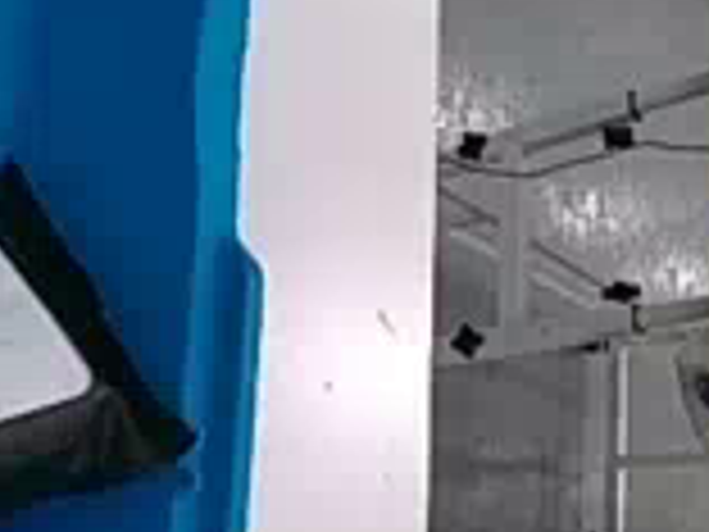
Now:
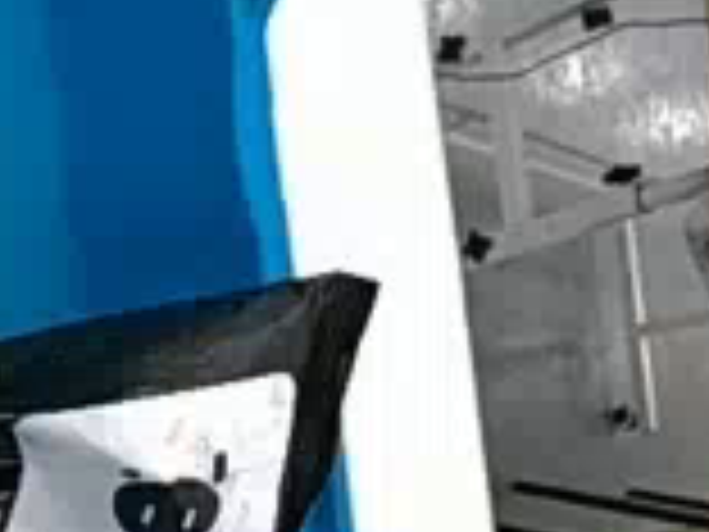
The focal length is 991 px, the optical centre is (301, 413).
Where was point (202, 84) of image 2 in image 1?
[172, 14]
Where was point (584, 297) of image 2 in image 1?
[567, 418]
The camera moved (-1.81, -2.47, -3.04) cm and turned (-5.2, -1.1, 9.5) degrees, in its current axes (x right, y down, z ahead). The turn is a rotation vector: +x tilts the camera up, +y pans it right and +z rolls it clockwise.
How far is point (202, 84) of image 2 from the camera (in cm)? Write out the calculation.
In image 1: (172, 14)
Lens distortion: small
Corrected for the turn = (172, 14) rotated by (5.2, 1.1, -9.5) degrees = (112, -66)
Shift in y = -66 - 84 = -150 px
Pixels from centre = -66 - 413 = -479 px
Depth = (focal length * move down - pixels from centre * move ahead) / shift = (991 * (-2.47) - (-479) * (-3.04)) / (-150) = (-2447.77 - 1456.16) / (-150) = -3903.93 / (-150) = 26.0 cm
